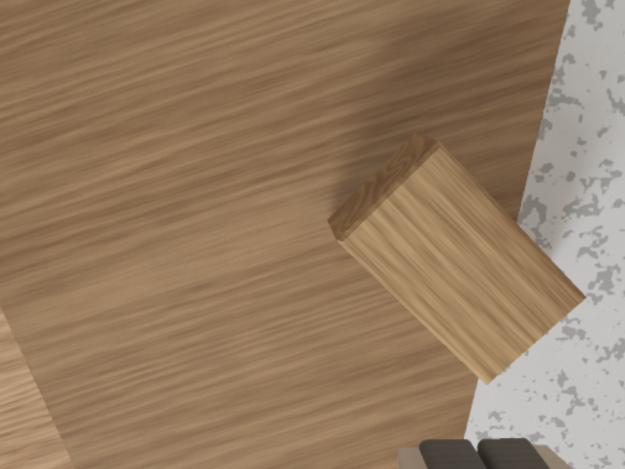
[INFO] the block located at (454, 258) depth (from camera): 19.7 cm.
[INFO] camera-to-point (77, 131) distance: 20.9 cm.
[INFO] Euclidean distance point (87, 173) to the block located at (454, 258): 12.1 cm.
